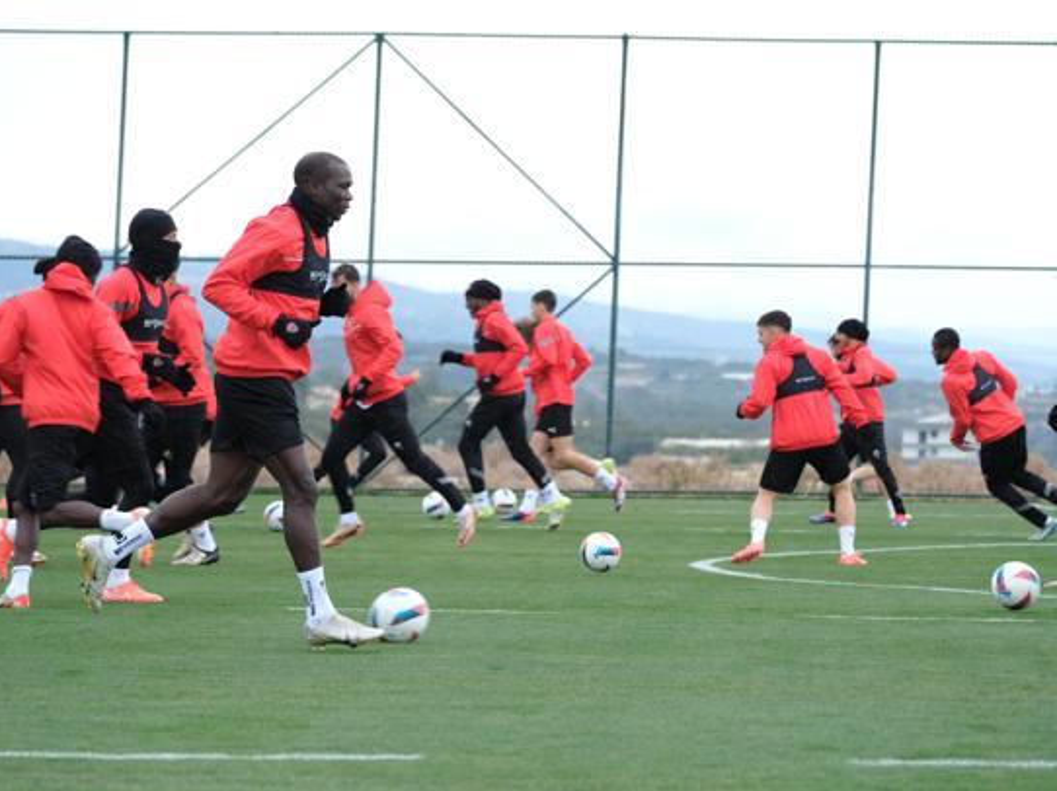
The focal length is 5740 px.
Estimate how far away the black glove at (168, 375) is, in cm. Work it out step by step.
Edges: (141, 366), (194, 378)
True span parallel to the image plane ≈ 25.1 cm
Span in pixels = √((194 - 141)² + (378 - 366)²) = 54 px
Distance = focal length × true span / span in pixels = 5740 × 25.1 / 54 = 2668.0 cm
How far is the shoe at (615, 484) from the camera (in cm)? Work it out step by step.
Edges: (605, 457), (620, 511)
True span parallel to the image plane ≈ 44.0 cm
Span in pixels = √((620 - 605)² + (511 - 457)²) = 56 px
Distance = focal length × true span / span in pixels = 5740 × 44.0 / 56 = 4510.0 cm
